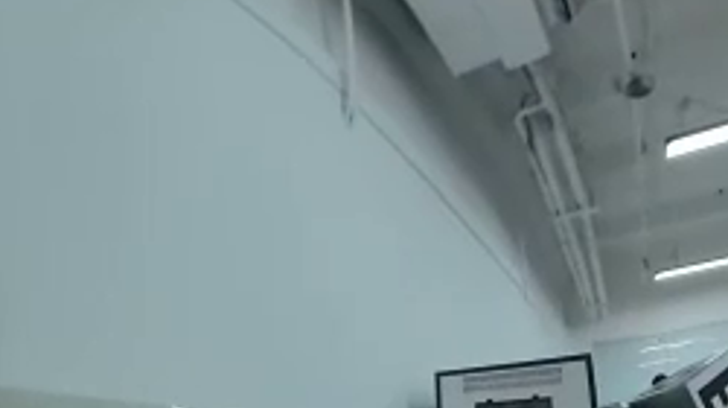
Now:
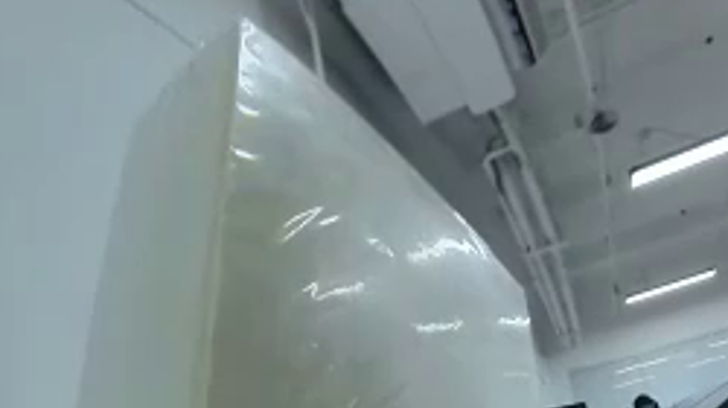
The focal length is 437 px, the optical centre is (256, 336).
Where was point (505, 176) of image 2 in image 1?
[537, 135]
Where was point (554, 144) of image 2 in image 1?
[590, 106]
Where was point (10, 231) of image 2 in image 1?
[37, 147]
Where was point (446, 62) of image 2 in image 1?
[480, 14]
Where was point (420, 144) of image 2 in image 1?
[451, 96]
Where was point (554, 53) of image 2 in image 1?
[592, 13]
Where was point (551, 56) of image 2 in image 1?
[589, 15]
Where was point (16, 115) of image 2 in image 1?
[45, 43]
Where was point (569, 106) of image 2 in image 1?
[606, 68]
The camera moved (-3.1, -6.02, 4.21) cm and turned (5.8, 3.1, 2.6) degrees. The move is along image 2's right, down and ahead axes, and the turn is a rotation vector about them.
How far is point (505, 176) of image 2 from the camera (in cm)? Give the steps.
In image 1: (537, 135)
Lens distortion: too large to triangulate
Depth ≈ 254.4 cm
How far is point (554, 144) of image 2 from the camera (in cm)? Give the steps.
In image 1: (590, 106)
Lens distortion: too large to triangulate
Depth ≈ 337.3 cm
